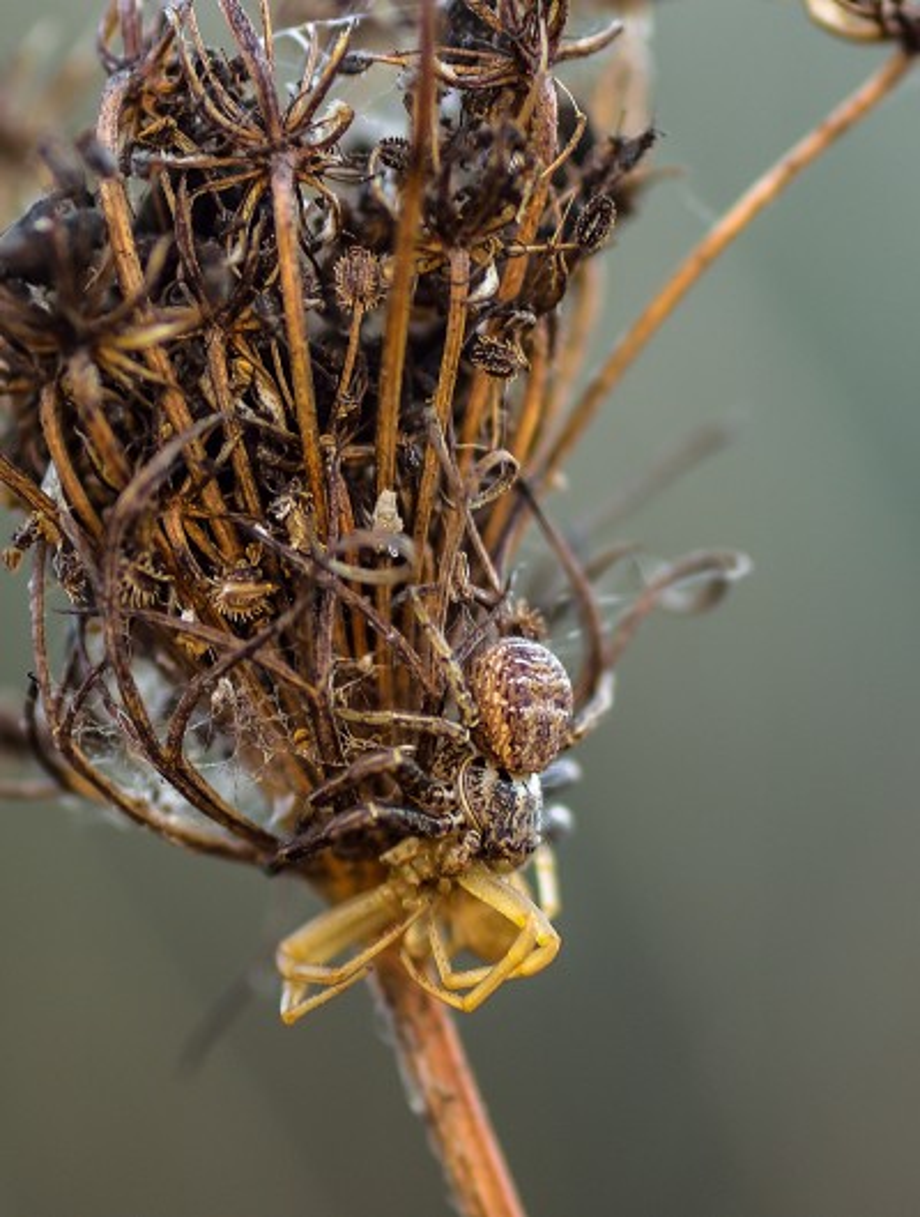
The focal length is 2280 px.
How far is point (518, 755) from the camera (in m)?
0.07
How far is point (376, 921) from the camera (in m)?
0.08
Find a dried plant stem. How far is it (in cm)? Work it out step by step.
Pixel: (718, 245)
Edges: (539, 465), (898, 51)
Apparent size = √((898 − 539)² + (465 − 51)²) = 548 px
Physical size ≈ 1.9 cm
Depth = focal length × physical size / apparent size = 2280 × 1.9 / 548 = 7.9 cm
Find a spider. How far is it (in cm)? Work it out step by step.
Pixel: (451, 833)
Edges: (290, 1022), (548, 649)
Apparent size = √((548 − 290)² + (1022 − 649)²) = 454 px
Physical size ≈ 1.5 cm
Depth = focal length × physical size / apparent size = 2280 × 1.5 / 454 = 7.5 cm
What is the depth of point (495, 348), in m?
0.07
